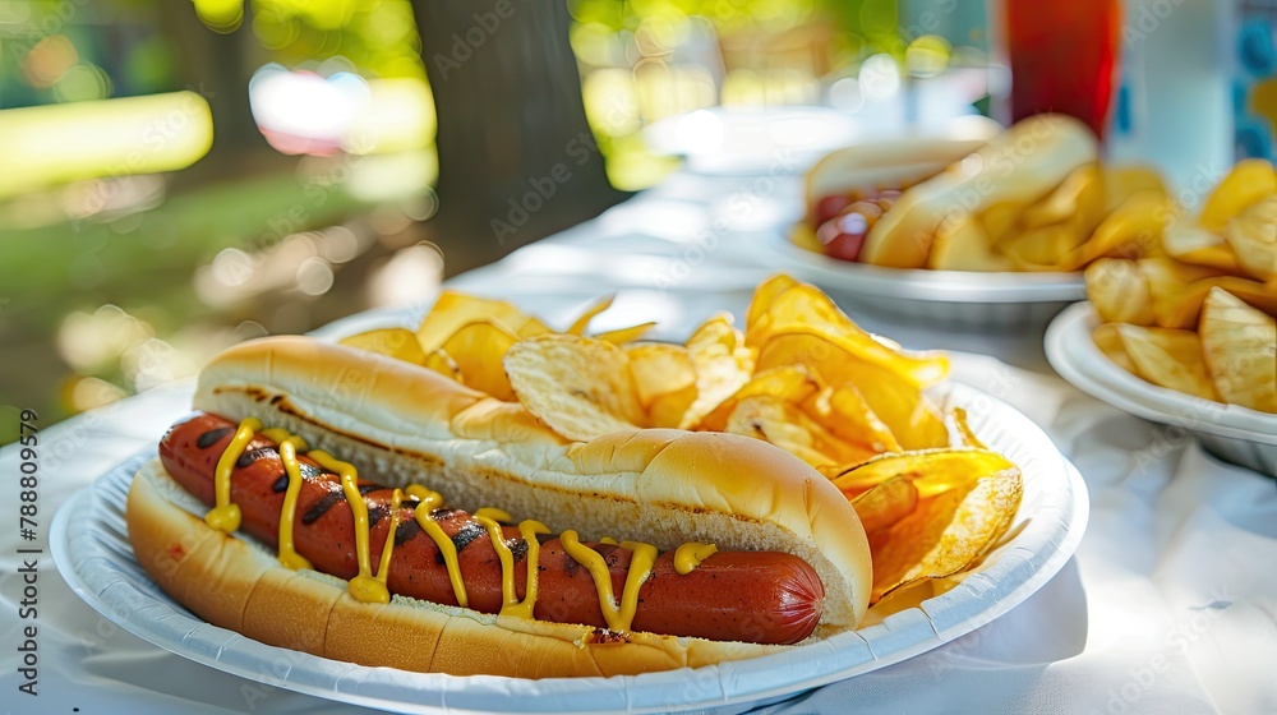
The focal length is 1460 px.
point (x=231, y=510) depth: 31.4 centimeters
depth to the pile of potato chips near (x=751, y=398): 31.8 centimeters
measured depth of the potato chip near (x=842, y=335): 34.4 centimeters
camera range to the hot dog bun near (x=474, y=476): 31.0 centimeters
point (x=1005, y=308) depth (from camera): 42.1 centimeters
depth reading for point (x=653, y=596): 27.0 centimeters
